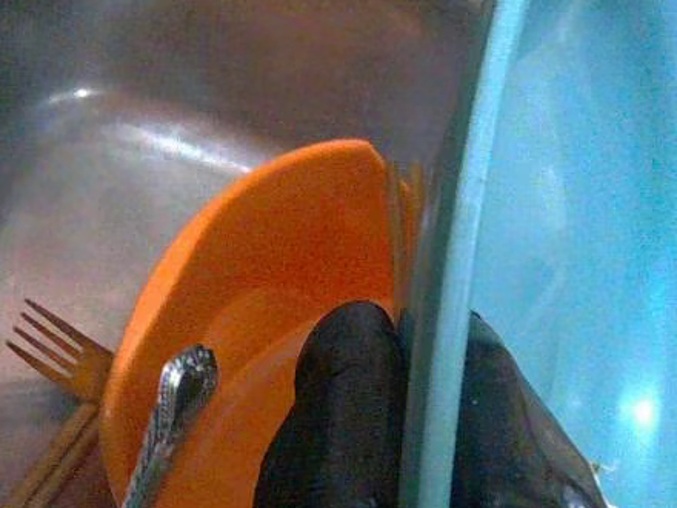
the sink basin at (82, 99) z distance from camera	25.4 centimeters
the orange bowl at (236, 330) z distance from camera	23.4 centimeters
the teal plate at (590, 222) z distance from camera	17.8 centimeters
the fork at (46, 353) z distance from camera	20.3 centimeters
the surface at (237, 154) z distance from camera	30.1 centimeters
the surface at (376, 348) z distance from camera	7.5 centimeters
